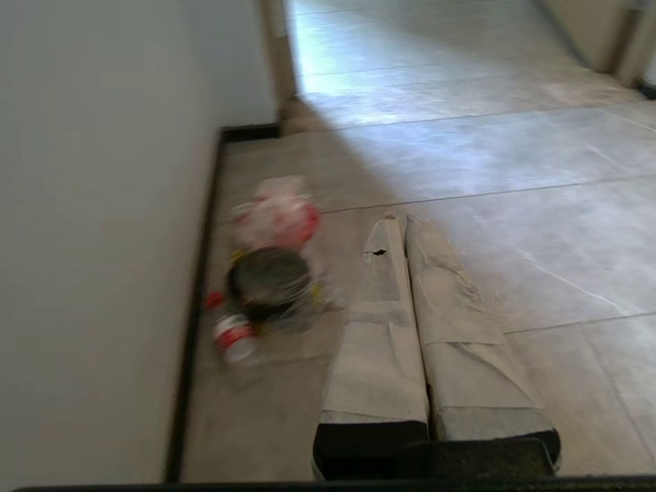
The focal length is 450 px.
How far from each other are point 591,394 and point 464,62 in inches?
50.83

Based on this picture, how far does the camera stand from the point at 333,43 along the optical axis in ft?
6.00

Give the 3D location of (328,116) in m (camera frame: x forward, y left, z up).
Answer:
(1.443, -0.002, 0.413)

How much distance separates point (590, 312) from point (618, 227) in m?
0.28

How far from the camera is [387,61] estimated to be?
1684mm

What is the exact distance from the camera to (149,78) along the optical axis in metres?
0.84

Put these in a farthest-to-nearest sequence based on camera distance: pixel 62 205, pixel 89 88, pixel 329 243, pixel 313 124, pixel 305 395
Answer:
pixel 313 124
pixel 329 243
pixel 305 395
pixel 89 88
pixel 62 205

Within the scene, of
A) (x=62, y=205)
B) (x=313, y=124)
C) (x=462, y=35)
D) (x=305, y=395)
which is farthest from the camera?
(x=462, y=35)

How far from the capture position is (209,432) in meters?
0.77

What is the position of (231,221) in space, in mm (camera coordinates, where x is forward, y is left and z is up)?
(1142, 238, 61)

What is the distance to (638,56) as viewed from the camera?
1346mm

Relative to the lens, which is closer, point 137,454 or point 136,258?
point 137,454

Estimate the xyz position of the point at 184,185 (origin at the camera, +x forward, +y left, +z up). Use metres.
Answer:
(0.976, 0.302, 0.127)

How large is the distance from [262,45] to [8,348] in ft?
3.32

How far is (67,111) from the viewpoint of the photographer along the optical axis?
567mm

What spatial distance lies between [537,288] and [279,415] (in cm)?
57.6

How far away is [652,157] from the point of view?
1.16m

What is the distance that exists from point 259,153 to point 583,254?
35.44 inches

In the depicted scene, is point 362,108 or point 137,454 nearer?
point 137,454

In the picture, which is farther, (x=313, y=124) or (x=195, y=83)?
(x=313, y=124)

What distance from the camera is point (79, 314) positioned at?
539mm

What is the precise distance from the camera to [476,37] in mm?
1768

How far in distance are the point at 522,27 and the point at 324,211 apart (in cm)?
133.9
